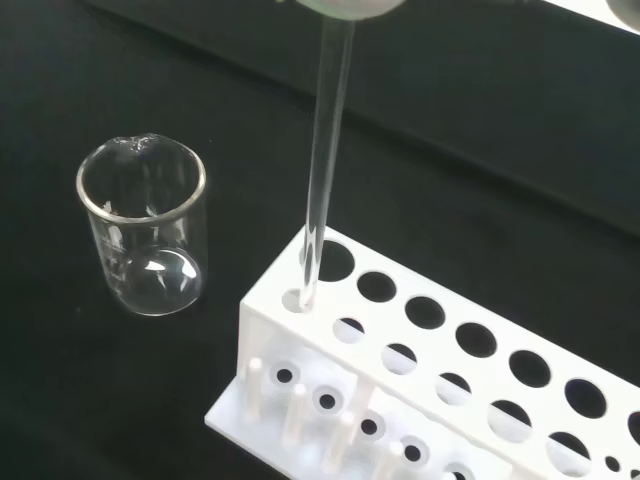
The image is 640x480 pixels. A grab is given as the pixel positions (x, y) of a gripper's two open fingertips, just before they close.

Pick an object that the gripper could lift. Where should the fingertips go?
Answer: [[278, 289], [335, 302]]

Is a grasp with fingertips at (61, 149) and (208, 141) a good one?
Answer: No

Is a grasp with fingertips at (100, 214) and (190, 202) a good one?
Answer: No

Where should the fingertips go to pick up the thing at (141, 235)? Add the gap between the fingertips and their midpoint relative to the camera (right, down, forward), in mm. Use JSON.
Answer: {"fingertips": [[64, 219], [223, 200]], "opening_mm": 90, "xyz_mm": [-104, -19, 361]}

